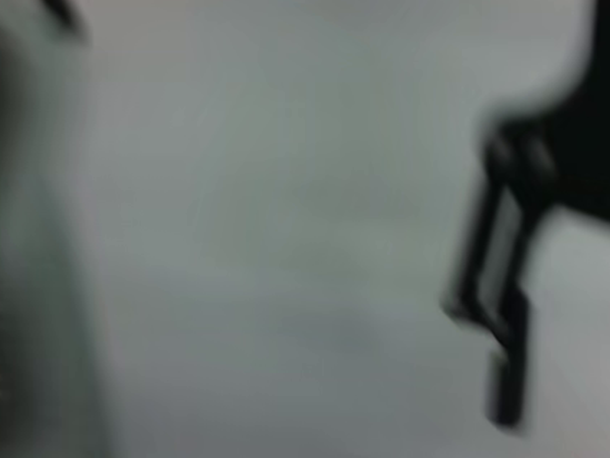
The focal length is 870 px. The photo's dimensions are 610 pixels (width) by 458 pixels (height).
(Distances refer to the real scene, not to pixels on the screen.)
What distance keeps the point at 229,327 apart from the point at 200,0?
0.203 metres

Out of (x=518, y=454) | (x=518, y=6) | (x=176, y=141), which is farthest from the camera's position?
(x=518, y=6)

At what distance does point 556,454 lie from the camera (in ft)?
1.050

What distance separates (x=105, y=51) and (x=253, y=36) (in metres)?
0.075

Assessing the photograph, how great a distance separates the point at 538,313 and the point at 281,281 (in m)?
0.104

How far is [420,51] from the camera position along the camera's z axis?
17.75 inches

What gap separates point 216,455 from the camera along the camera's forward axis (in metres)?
0.312

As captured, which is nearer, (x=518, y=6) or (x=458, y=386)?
(x=458, y=386)

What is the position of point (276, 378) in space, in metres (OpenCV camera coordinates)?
(-0.011, 0.057, 0.333)

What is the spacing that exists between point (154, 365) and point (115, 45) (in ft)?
0.611

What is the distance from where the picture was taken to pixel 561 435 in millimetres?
325

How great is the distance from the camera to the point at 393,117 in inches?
16.61

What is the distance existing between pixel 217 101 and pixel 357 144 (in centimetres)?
7.1

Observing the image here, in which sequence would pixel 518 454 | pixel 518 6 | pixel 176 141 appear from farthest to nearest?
1. pixel 518 6
2. pixel 176 141
3. pixel 518 454

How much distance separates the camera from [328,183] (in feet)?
1.294

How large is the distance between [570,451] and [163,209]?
0.624 ft

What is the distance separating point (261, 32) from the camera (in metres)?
0.455

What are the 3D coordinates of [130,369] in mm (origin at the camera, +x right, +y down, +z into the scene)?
(-67, 54, 332)

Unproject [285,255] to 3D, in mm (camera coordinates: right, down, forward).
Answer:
(-8, 11, 369)

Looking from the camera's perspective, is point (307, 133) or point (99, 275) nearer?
point (99, 275)

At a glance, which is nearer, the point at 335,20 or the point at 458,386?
the point at 458,386

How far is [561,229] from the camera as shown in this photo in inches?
15.15

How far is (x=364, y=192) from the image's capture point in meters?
0.393
